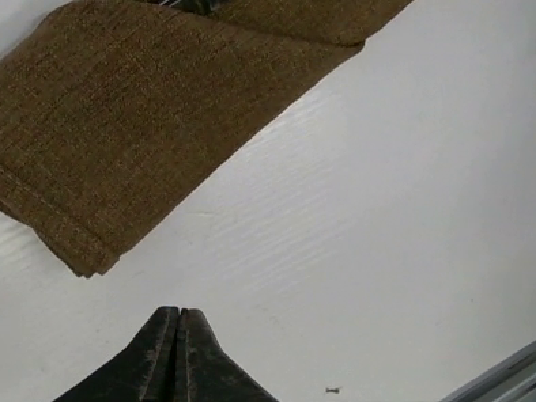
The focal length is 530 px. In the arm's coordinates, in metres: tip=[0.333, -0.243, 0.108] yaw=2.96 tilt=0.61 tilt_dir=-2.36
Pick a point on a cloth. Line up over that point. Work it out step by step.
Cloth: pixel (106, 117)
Spot straight below the gripper: (118, 235)
Offset right in the image ~ -0.001 m
Offset up in the image ~ 0.046 m
Image right, in the arm's axes = (cos(yaw), sin(yaw)) = (cos(2.96), sin(2.96)) = (-0.984, 0.181)
Image up, in the arm's axes = (-sin(yaw), cos(yaw)) = (-0.181, -0.984)
Move = offset right * image right + offset up * image up = -0.001 * (-0.984, 0.181) + 0.046 * (-0.181, -0.984) = (-0.007, -0.045) m
Goal = tip + move = (0.333, -0.243) + (-0.007, -0.045) = (0.326, -0.288) m
Length of the move = sqrt((-0.007)**2 + (-0.045)**2) = 0.046 m
Lined up before the move (within 0.02 m)? 0.046 >= 0.02, so no
